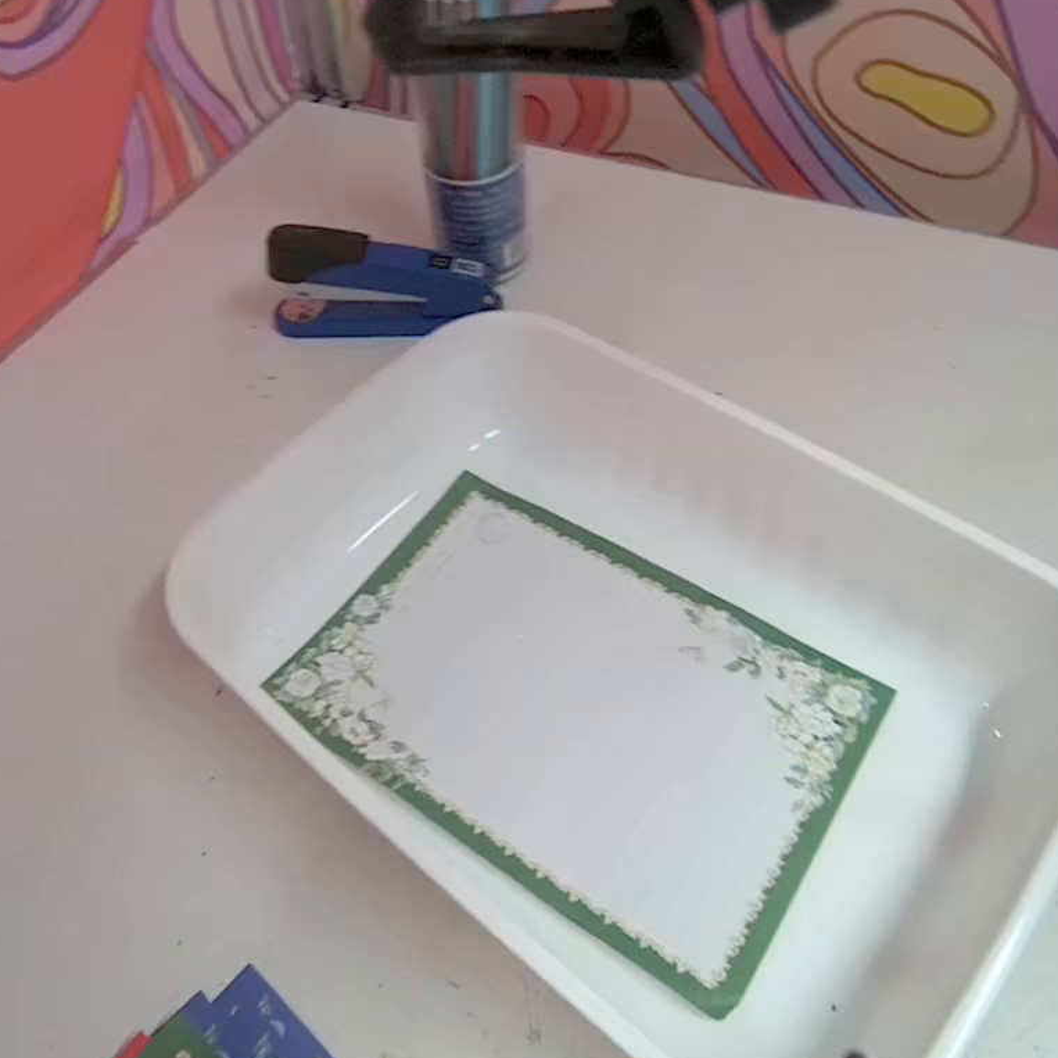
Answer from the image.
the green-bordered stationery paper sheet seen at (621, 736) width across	6.5 inches
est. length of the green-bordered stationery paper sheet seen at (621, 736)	9.6 inches
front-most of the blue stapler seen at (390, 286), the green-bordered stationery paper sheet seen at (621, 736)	the green-bordered stationery paper sheet
